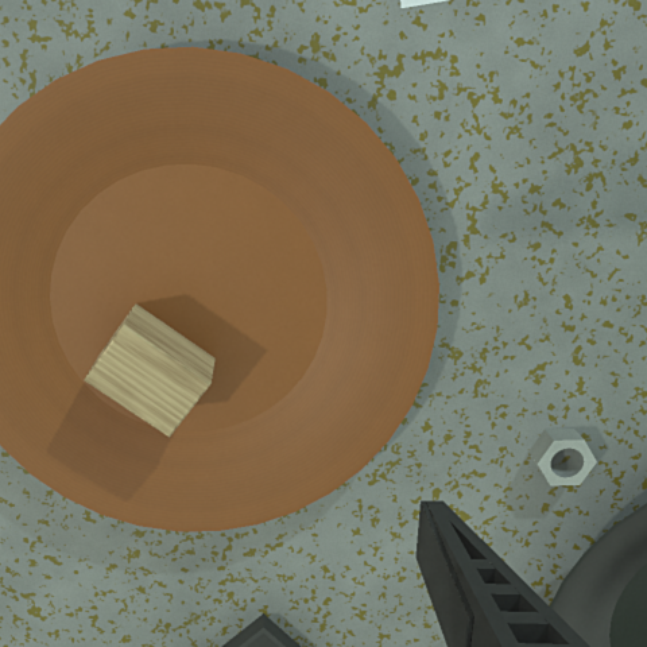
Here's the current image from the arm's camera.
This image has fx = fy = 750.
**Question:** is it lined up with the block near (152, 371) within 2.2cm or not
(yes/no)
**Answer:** No.

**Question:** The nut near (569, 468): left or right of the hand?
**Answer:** Right.

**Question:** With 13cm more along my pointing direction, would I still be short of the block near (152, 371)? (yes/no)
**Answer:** Yes.

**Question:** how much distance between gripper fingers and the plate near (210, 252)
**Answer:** About 20.9cm.

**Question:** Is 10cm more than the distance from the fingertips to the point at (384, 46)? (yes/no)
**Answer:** No.

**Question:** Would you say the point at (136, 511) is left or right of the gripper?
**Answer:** Left.

